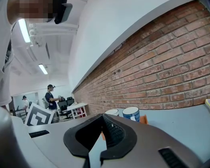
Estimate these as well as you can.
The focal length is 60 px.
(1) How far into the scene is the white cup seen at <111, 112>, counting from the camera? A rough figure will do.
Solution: 29 cm.
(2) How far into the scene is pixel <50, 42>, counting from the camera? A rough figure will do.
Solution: 144 cm.
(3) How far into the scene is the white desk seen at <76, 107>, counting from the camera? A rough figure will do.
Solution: 158 cm.
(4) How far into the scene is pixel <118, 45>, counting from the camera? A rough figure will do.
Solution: 55 cm.
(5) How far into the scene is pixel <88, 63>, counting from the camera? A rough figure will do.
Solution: 93 cm.
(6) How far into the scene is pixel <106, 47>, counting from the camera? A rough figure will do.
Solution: 56 cm.
